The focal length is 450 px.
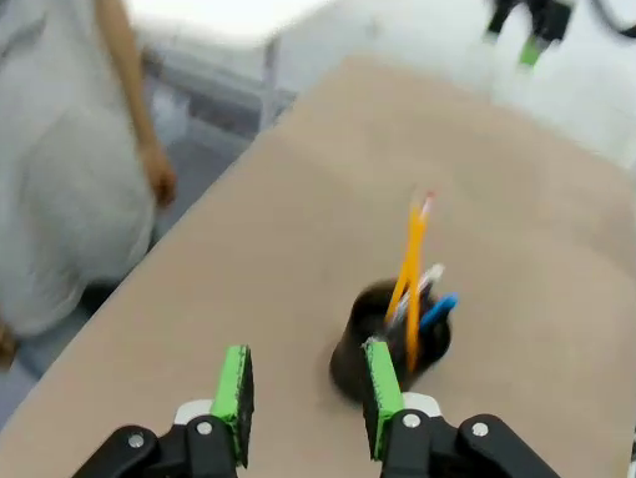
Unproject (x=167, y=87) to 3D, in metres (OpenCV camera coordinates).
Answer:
(-0.759, -0.776, 2.135)

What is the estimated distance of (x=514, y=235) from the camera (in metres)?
0.556

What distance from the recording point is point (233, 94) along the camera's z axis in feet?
7.046

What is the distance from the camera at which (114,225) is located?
1.756ft

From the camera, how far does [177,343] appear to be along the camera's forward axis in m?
0.402

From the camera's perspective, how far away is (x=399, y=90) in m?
0.743

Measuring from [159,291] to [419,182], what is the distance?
0.359m

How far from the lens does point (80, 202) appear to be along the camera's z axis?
1.555ft

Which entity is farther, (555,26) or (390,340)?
(555,26)

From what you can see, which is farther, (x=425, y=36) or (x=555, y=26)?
(x=425, y=36)

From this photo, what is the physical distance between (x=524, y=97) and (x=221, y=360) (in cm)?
161.6

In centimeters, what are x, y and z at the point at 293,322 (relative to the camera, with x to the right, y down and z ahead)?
(-2.3, 8.1, 43.5)

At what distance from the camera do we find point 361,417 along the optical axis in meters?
0.383

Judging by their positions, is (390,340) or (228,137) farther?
(228,137)

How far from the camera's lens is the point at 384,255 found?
505 mm

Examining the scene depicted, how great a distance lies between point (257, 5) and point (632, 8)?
127.9cm

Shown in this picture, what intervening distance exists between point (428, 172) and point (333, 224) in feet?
0.580

